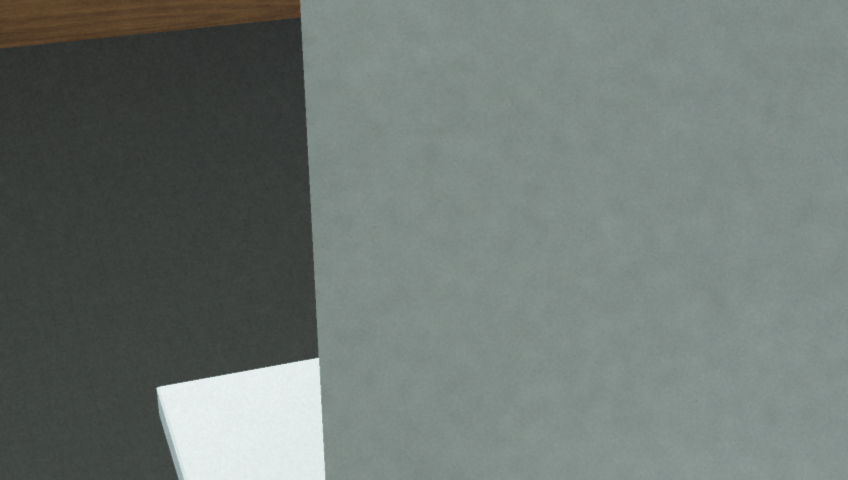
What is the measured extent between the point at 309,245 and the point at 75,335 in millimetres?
519

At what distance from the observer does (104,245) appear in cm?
318.5

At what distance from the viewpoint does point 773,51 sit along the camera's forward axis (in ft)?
2.162

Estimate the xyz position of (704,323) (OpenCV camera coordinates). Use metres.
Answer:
(0.128, 0.038, 0.728)

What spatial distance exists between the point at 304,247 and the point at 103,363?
1.725 ft

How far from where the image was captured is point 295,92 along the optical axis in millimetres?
3838

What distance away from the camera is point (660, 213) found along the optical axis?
2.317 feet

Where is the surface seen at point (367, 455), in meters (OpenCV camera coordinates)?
(-0.029, 0.109, 0.810)

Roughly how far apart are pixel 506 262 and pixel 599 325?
5.3 cm

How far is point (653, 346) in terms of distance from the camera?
0.740 metres

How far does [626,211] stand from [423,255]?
99mm

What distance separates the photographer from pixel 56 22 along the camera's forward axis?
4.113 metres

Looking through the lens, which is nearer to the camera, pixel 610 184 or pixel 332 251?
pixel 610 184

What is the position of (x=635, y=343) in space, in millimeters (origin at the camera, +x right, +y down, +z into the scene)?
(98, 48, 741)

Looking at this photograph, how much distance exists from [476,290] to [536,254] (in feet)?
0.118

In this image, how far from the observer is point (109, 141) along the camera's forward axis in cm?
361.0

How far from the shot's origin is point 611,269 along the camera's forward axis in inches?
28.57

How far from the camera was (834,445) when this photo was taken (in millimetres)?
743

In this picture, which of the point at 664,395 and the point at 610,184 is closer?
the point at 610,184

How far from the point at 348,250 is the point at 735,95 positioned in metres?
0.197
